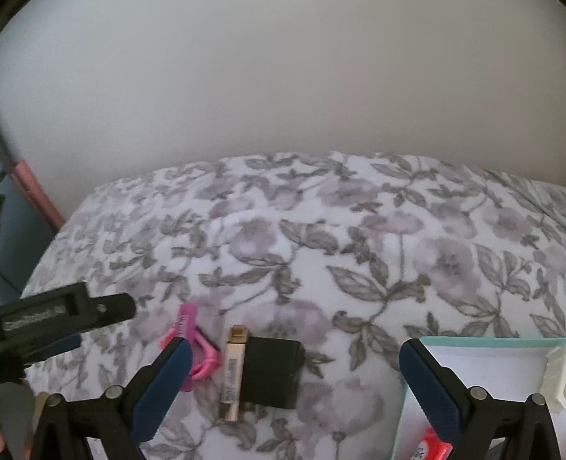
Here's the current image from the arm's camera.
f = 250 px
1. What distance separates the spot at (341,429) from the camera? Reply in plain English.
The depth is 13.3 cm.
2. The spot at (369,311) — depth? Reply in plain English.
19.4 cm, roughly.
3. Which is nearer in depth, the spot at (451,268) or the black box at pixel (273,372)? Reply in plain English.
The black box at pixel (273,372).
4. Could you estimate how far the spot at (263,95) is from the camera? Reply in plain English.
The depth is 38.9 cm.
5. Camera-to-spot at (245,204) range? Reply in plain English.
Approximately 34.0 cm.
6. How far is the spot at (397,381) from me, looking through this camera? Reply in plain English.
Approximately 14.7 cm.
7. What's the range from the camera to the spot at (388,88)? Reply in plain English.
It's 31.7 cm away.
